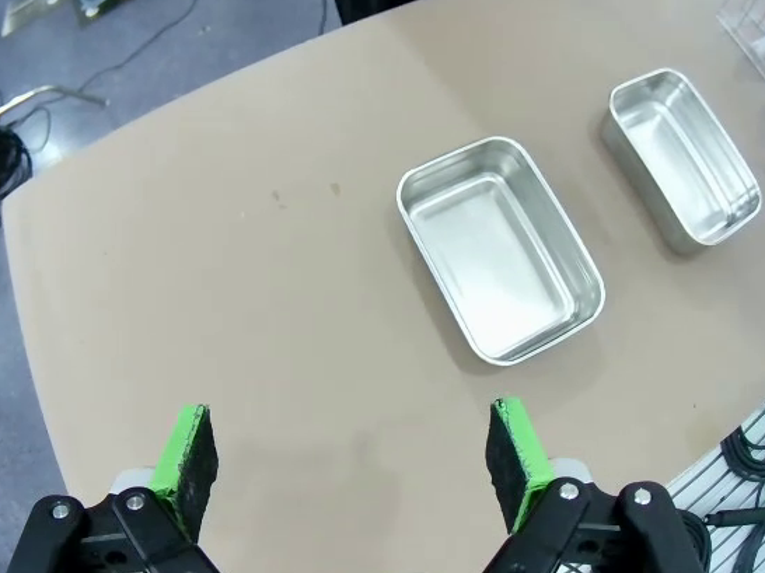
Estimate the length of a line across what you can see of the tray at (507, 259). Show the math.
Physical size ≈ 18.9 cm
Opposite edges: (451, 153), (552, 344)
Apparent size = √((552 - 451)² + (344 - 153)²) = 216 px
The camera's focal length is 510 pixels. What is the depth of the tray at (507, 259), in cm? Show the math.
Depth = focal length × physical size / apparent size = 510 × 18.9 / 216 = 44.6 cm
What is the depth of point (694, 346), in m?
0.410
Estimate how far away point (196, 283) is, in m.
0.479
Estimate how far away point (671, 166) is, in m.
0.458
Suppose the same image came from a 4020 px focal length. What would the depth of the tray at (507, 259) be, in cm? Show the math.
Depth = focal length × physical size / apparent size = 4020 × 18.9 / 216 = 351.8 cm
